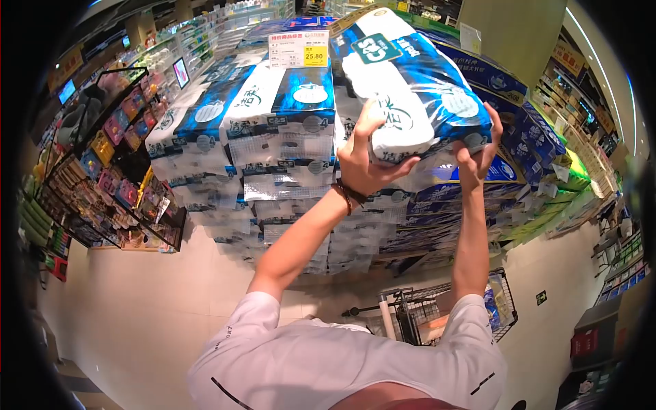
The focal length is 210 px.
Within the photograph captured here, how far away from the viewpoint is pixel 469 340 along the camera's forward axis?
0.842 feet

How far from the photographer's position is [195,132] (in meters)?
0.301

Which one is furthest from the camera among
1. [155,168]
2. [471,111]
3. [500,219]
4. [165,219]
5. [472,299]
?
[165,219]

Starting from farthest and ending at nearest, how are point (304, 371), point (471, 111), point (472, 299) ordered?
point (472, 299)
point (471, 111)
point (304, 371)

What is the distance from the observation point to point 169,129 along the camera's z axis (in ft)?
0.978

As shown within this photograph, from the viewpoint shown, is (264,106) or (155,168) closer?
(264,106)

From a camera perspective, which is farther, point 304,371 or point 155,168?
point 155,168

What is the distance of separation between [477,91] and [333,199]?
2.072ft

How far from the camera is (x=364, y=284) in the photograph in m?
1.503

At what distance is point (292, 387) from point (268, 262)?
0.239 meters

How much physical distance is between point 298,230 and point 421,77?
0.350 m

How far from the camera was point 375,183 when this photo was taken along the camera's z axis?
0.326 m

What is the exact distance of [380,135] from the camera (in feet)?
0.896

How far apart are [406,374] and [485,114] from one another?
384 mm

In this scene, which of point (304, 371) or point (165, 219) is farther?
point (165, 219)

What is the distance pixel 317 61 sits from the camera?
1.351 feet

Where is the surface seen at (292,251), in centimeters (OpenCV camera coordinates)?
(-7.8, 6.7, 37.0)

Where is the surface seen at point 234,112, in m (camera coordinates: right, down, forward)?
(-0.181, -0.183, 0.316)

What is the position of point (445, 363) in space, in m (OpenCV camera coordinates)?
(0.159, 0.216, 0.215)

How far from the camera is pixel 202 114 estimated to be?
31.9 centimetres

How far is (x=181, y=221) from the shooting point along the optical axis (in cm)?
155.1

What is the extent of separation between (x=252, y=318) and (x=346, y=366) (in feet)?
0.520

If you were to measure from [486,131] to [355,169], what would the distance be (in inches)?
8.49
